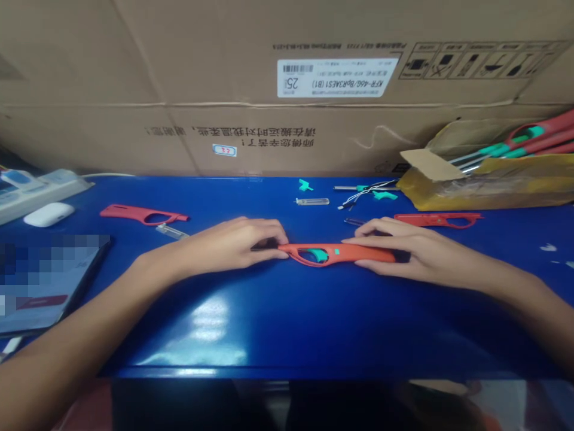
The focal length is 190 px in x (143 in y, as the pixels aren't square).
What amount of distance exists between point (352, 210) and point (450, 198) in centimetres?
15.3

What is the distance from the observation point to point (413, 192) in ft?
1.214

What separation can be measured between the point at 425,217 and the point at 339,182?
17.1 centimetres

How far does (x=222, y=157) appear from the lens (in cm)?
37.2

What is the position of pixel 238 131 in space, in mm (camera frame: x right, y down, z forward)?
(-83, -188, 319)

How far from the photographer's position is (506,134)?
346 millimetres

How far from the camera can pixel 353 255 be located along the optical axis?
0.832 feet

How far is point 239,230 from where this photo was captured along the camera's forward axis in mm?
208

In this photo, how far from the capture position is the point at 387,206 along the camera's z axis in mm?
368

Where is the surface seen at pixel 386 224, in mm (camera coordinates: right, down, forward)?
(127, 15, 254)

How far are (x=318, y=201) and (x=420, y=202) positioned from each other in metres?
0.180

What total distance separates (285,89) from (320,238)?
0.285m

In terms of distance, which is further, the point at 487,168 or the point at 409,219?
the point at 409,219

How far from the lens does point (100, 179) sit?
15.63 inches

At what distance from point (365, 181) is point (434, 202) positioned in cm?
12.9

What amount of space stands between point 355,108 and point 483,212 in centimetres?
32.2

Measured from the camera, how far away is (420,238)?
0.217 metres

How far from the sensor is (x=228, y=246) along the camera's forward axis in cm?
19.8

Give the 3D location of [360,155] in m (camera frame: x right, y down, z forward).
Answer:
(0.137, -0.151, 0.373)
